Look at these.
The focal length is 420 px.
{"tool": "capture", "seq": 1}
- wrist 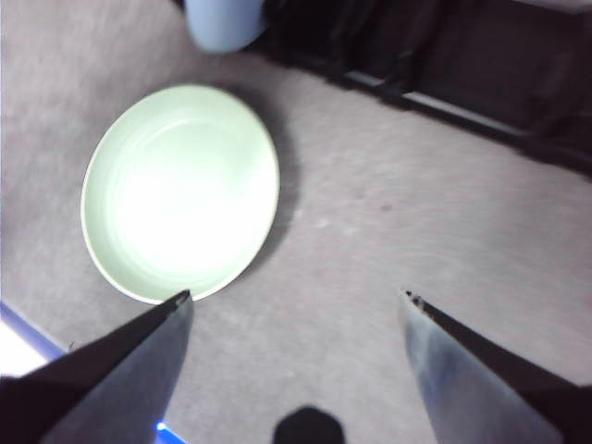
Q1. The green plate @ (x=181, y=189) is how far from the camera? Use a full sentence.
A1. Seen from the camera, the green plate @ (x=181, y=189) lies at a depth of 39.9 centimeters.

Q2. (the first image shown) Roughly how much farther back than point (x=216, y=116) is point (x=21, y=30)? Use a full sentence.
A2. From the camera, point (x=21, y=30) is more distant than point (x=216, y=116) by 11.6 centimeters.

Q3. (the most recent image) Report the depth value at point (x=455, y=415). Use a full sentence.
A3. The scene depth at point (x=455, y=415) is 9.9 centimeters.

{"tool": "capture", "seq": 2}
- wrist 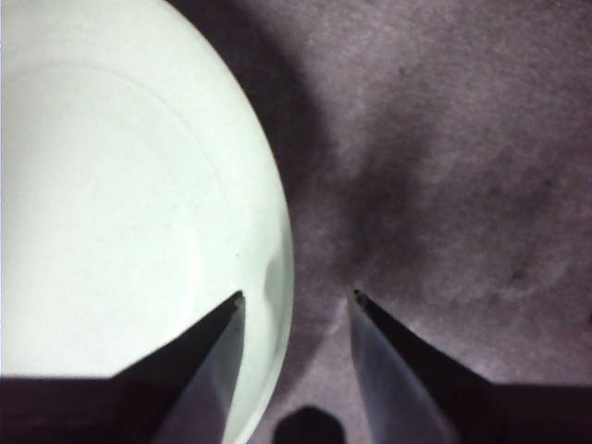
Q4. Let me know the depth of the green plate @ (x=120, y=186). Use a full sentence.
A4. The green plate @ (x=120, y=186) is at a depth of 16.1 centimeters.

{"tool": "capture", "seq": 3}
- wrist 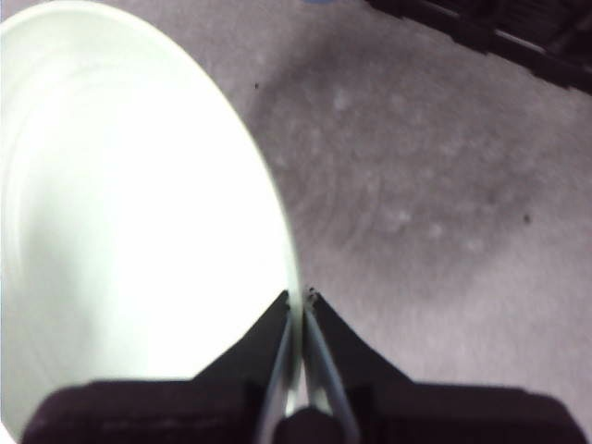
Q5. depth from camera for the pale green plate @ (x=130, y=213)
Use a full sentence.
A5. The z-distance from the camera to the pale green plate @ (x=130, y=213) is 18.1 centimeters.

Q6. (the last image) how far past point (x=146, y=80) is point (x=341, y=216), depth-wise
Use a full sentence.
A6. From the camera, point (x=341, y=216) is more distant than point (x=146, y=80) by 15.1 centimeters.

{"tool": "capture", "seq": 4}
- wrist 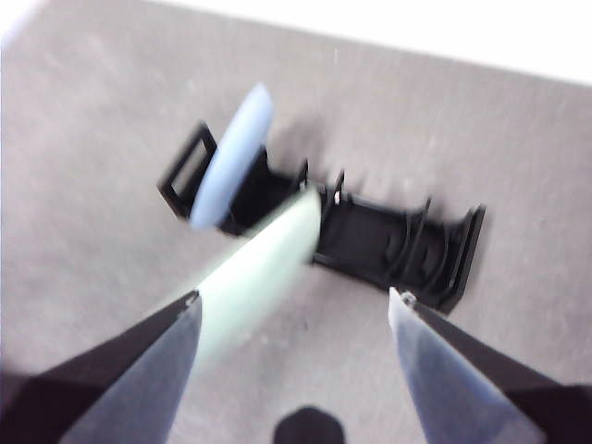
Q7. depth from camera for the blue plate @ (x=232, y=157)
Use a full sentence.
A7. The distance between the lens and the blue plate @ (x=232, y=157) is 45.2 centimeters.

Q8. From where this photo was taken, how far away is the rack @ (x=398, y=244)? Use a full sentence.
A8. In this image, the depth of the rack @ (x=398, y=244) is roughly 55.4 centimeters.

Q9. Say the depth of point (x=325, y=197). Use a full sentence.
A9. The distance from the camera to point (x=325, y=197) is 58.8 centimeters.

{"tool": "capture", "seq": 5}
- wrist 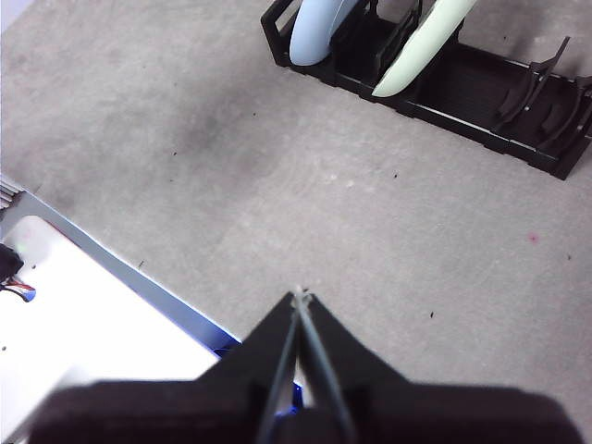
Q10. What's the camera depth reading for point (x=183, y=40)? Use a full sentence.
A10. Point (x=183, y=40) is at a depth of 66.3 centimeters.

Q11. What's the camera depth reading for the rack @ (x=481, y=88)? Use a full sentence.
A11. The camera is separated from the rack @ (x=481, y=88) by 51.3 centimeters.

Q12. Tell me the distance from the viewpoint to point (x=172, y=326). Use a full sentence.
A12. The z-distance from the camera to point (x=172, y=326) is 49.0 centimeters.

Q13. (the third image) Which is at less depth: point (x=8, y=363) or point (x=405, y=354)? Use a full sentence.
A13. Out of point (x=8, y=363) and point (x=405, y=354), closest to the camera is point (x=8, y=363).

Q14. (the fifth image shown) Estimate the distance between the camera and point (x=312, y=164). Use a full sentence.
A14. The z-distance from the camera to point (x=312, y=164) is 52.8 centimeters.

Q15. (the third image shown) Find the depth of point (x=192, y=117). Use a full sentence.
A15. In camera coordinates, point (x=192, y=117) has a depth of 15.3 centimeters.

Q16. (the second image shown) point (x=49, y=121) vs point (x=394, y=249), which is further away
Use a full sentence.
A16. Depth comparison of point (x=49, y=121) and point (x=394, y=249): the farther is point (x=49, y=121).

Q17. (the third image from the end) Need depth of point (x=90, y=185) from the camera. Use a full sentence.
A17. The z-distance from the camera to point (x=90, y=185) is 18.6 centimeters.

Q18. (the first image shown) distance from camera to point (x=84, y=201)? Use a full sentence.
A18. As far as I can tell, point (x=84, y=201) is 39.8 centimeters from the camera.

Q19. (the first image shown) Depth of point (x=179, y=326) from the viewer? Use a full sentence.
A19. As far as I can tell, point (x=179, y=326) is 11.4 centimeters from the camera.

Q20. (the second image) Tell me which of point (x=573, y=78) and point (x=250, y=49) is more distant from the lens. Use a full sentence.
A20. Of the two, point (x=573, y=78) and point (x=250, y=49), the farther is point (x=250, y=49).

